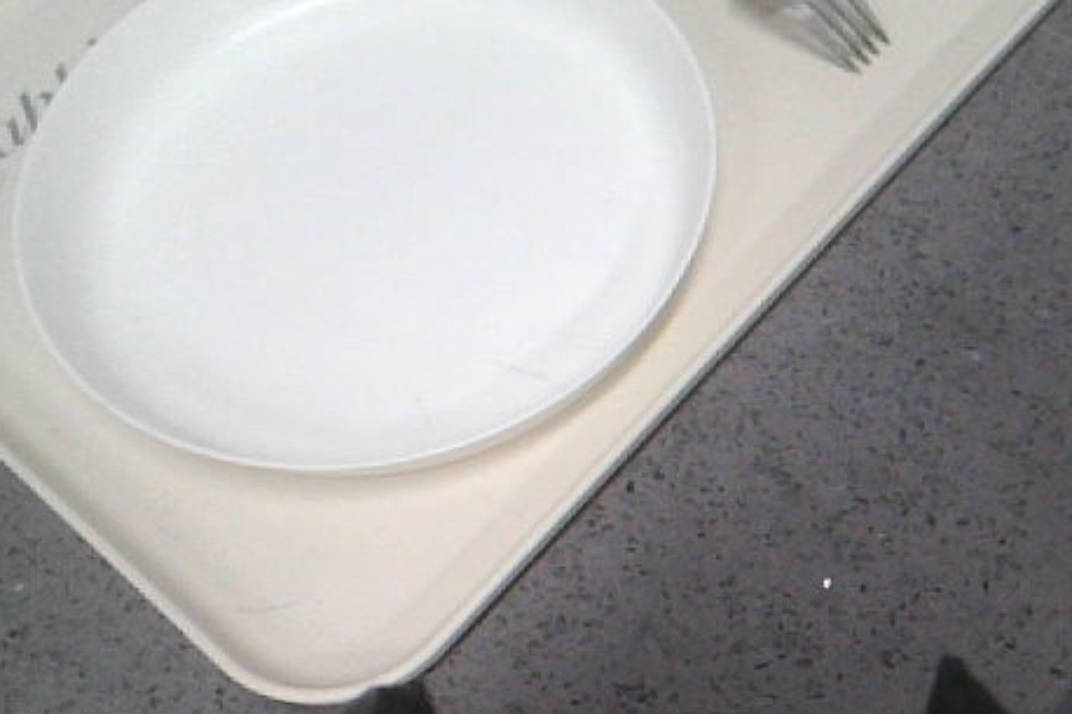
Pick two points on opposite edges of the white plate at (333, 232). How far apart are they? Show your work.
Real span ≈ 17.7 cm
Opposite edges: (15, 235), (698, 235)
Span in pixels = 698 - 15 = 683 px
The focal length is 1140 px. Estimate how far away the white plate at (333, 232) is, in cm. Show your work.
Distance = focal length × real span / span in pixels = 1140 × 17.7 / 683 = 29.5 cm
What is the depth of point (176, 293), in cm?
31.1
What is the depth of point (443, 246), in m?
0.314
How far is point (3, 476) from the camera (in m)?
0.293
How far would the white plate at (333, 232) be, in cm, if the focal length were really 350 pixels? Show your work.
Distance = focal length × real span / span in pixels = 350 × 17.7 / 683 = 9.1 cm
